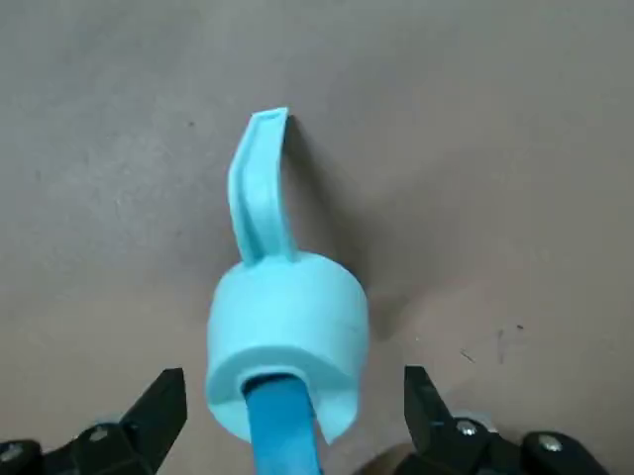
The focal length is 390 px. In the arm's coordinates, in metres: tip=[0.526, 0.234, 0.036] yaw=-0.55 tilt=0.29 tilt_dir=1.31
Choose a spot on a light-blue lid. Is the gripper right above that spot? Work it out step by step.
Light-blue lid: pixel (288, 340)
Going straight down, the gripper lands at: (297, 373)
Error right in the image ≈ 0.003 m
Error up in the image ≈ 0.016 m
Image right, in the arm's axes = (cos(yaw), sin(yaw)) = (cos(-0.55), sin(-0.55)) = (0.853, -0.523)
Image up, in the arm's axes = (-sin(yaw), cos(yaw)) = (0.523, 0.853)
Move = error right × image right + error up × image up = 0.003 × (0.853, -0.523) + 0.016 × (0.523, 0.853) = (0.011, 0.012) m
New position = tip + move = (0.526, 0.234) + (0.011, 0.012) = (0.537, 0.246) m
Length of the move = √(0.011² + 0.012²) = 0.016 m
Lined up (within 0.02 m)? 0.016 < 0.02, so yes
